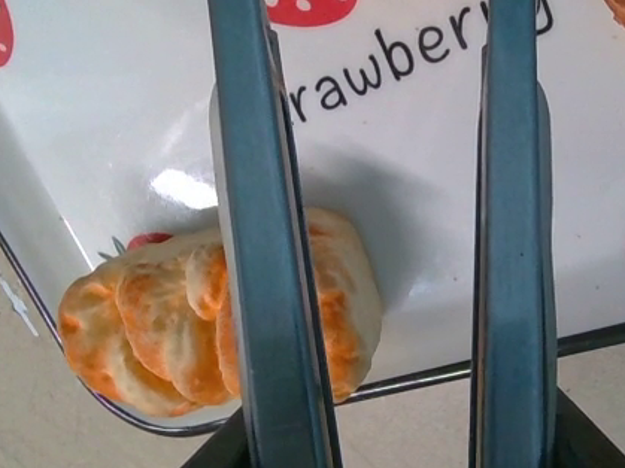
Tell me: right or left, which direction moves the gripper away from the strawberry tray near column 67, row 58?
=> right
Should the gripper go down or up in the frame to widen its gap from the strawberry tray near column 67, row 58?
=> down
